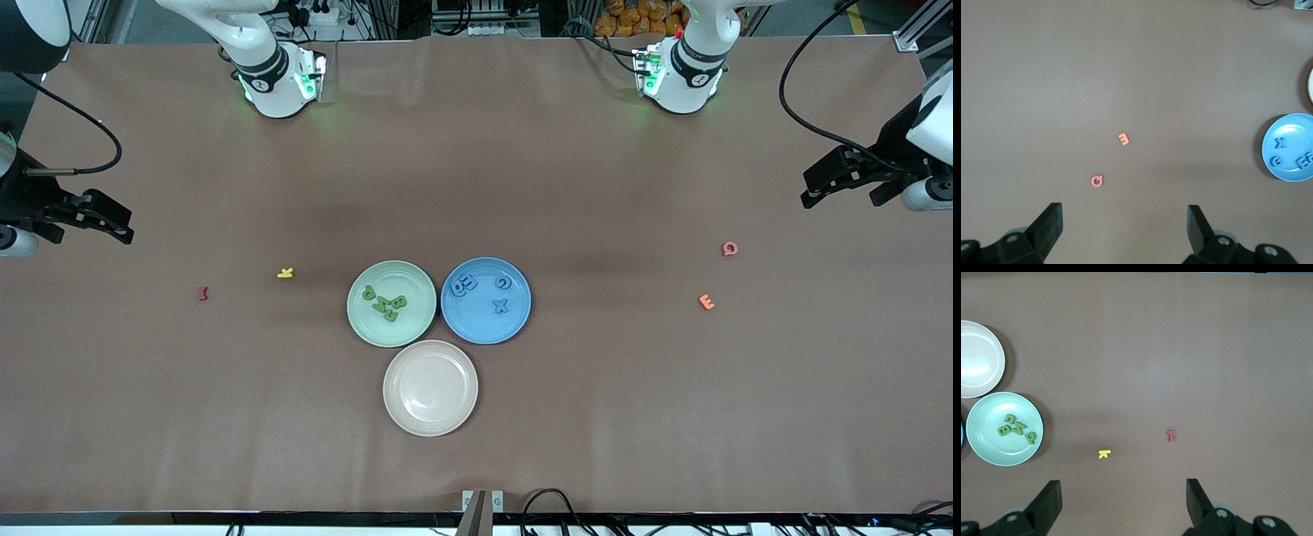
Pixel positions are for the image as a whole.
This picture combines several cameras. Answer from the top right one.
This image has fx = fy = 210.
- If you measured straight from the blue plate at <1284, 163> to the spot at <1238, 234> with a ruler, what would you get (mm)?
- 258 mm.
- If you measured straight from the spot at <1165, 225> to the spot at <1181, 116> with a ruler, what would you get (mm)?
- 336 mm.
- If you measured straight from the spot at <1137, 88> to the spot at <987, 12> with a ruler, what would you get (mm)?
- 472 mm.
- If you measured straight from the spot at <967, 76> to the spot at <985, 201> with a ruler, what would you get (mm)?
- 373 mm.
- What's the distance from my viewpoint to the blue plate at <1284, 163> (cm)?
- 62.6 cm.
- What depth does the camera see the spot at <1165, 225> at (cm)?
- 64.7 cm.
